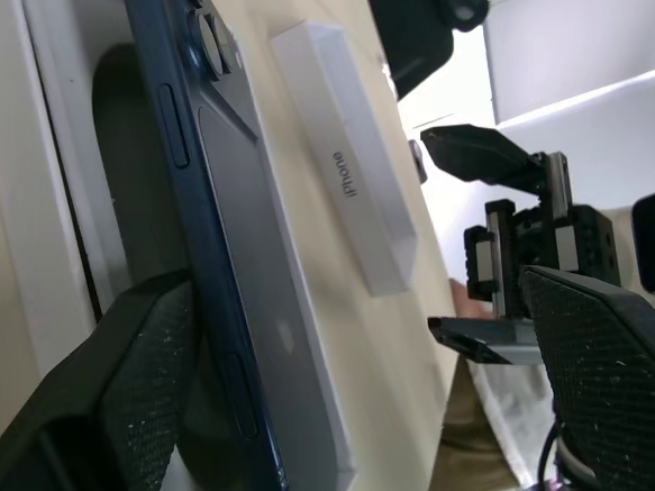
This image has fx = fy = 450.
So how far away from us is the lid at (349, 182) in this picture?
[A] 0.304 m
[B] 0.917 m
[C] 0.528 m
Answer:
A
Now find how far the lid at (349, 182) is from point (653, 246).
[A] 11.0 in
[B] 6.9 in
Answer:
B
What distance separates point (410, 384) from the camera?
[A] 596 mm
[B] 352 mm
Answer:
B
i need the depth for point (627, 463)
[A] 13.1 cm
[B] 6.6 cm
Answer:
B
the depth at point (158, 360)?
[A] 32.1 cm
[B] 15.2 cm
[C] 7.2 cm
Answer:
C
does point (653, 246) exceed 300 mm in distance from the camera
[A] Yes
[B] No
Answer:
B
